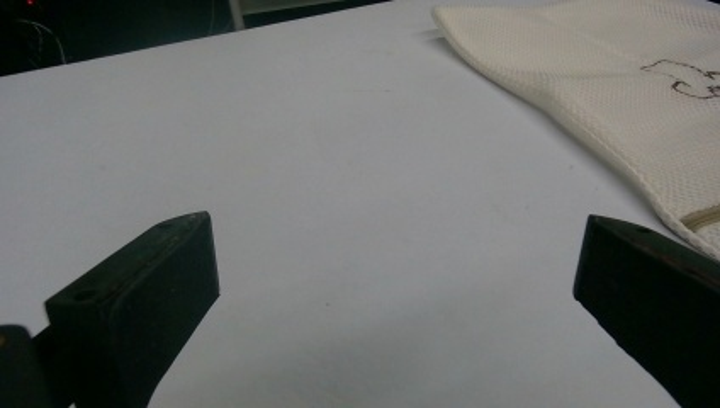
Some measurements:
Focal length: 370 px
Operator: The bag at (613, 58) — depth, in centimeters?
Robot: 34.4 cm
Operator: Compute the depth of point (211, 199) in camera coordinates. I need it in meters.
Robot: 0.228 m
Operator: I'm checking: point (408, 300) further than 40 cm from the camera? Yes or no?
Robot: no
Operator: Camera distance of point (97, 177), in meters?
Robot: 0.240 m
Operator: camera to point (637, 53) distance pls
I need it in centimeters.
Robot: 35.1 cm
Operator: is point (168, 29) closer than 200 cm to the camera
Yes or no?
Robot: yes
